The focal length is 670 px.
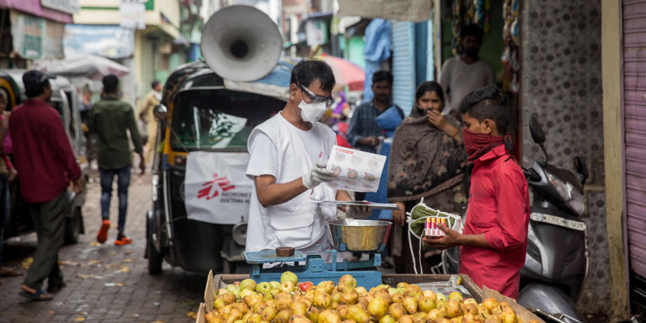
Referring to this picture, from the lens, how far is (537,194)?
12.9ft

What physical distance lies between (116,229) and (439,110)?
6.59m

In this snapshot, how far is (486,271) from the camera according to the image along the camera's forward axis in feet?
10.7

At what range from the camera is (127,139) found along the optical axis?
8711 millimetres

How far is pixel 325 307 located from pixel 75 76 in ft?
50.0

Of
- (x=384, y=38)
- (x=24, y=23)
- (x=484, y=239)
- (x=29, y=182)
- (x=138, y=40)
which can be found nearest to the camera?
(x=484, y=239)

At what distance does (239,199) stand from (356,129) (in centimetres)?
200

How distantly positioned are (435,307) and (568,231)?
1.44 metres

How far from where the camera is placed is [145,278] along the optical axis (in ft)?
24.1

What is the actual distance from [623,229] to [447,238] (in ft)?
6.38

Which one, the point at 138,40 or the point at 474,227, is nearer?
the point at 474,227

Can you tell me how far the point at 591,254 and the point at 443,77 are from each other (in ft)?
8.58

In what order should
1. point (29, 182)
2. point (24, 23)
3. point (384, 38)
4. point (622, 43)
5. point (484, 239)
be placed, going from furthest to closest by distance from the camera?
1. point (384, 38)
2. point (24, 23)
3. point (29, 182)
4. point (622, 43)
5. point (484, 239)

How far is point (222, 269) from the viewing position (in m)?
6.04

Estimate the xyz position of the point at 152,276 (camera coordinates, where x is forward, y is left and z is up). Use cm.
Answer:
(744, 189, -127)

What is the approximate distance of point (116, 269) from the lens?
7.69 meters

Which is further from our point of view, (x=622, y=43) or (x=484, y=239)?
(x=622, y=43)

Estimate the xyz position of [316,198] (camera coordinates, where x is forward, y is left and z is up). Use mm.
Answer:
(3602, 34, -196)

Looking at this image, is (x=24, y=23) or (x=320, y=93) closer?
(x=320, y=93)

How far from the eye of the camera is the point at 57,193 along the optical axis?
6.23 m

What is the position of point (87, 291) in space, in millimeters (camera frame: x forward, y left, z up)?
(6770, 2368, -1304)

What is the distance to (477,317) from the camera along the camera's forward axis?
255cm

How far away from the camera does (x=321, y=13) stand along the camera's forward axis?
27.8m
